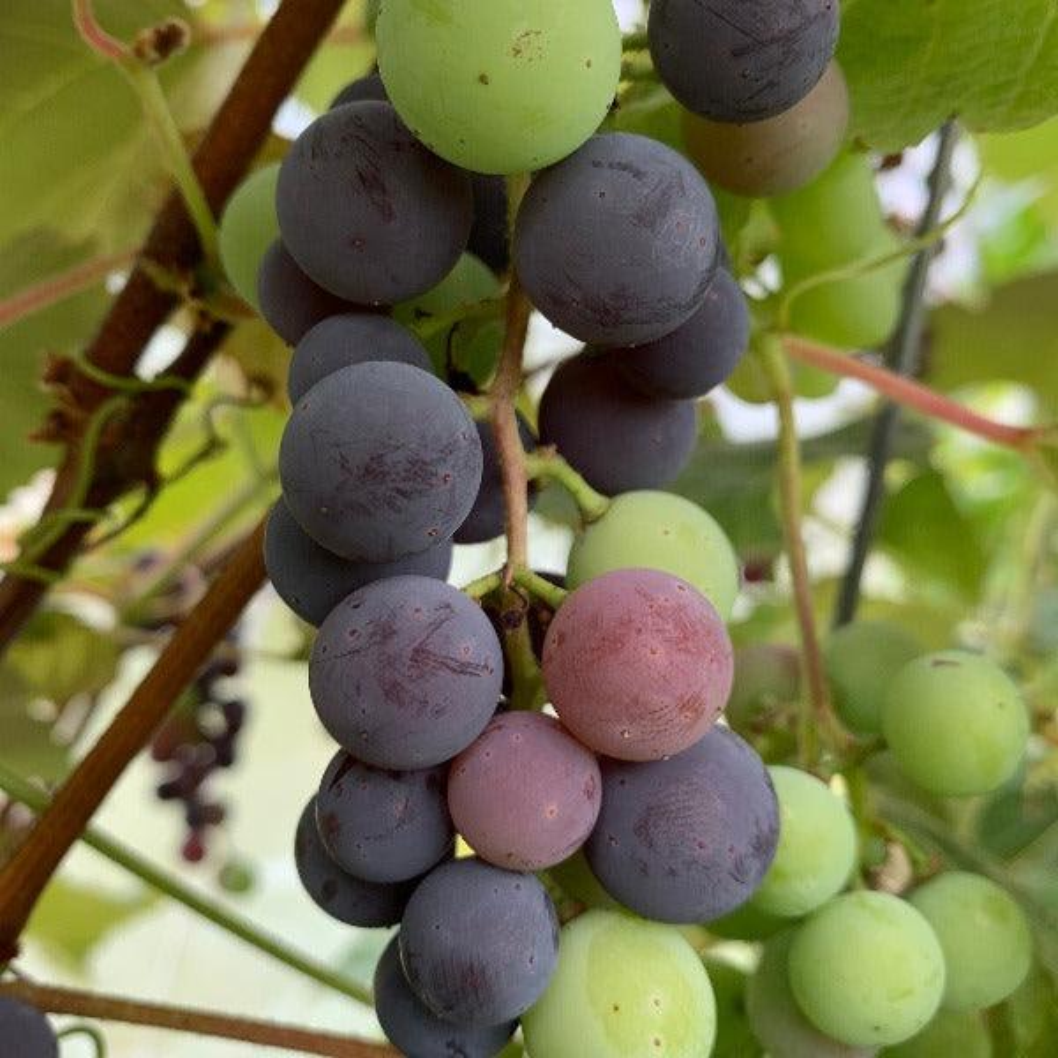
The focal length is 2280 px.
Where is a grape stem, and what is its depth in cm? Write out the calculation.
Pixel: (799, 566)
Endpoints: (774, 344), (817, 760)
Apparent size = sqrt((817 - 774)^2 + (760 - 344)^2) = 418 px
True size: about 4.7 cm
Depth = focal length * true size / apparent size = 2280 * 4.7 / 418 = 25.6 cm
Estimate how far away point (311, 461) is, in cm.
18.5
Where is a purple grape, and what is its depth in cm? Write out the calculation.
Pixel: (618, 240)
Endpoints: (579, 337), (656, 141)
Apparent size = sqrt((656 - 579)^2 + (337 - 141)^2) = 211 px
True size: about 1.7 cm
Depth = focal length * true size / apparent size = 2280 * 1.7 / 211 = 18.4 cm
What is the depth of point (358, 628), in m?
0.186
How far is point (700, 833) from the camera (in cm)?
19.2
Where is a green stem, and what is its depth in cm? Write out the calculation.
Pixel: (173, 152)
Endpoints: (134, 59), (216, 260)
Apparent size = sqrt((216 - 134)^2 + (260 - 59)^2) = 217 px
True size: about 2.4 cm
Depth = focal length * true size / apparent size = 2280 * 2.4 / 217 = 25.2 cm
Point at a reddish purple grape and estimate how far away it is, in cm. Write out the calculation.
Pixel: (686, 831)
Endpoints: (607, 891), (766, 769)
Apparent size = sqrt((766 - 607)^2 + (891 - 769)^2) = 200 px
True size: about 1.7 cm
Depth = focal length * true size / apparent size = 2280 * 1.7 / 200 = 19.4 cm
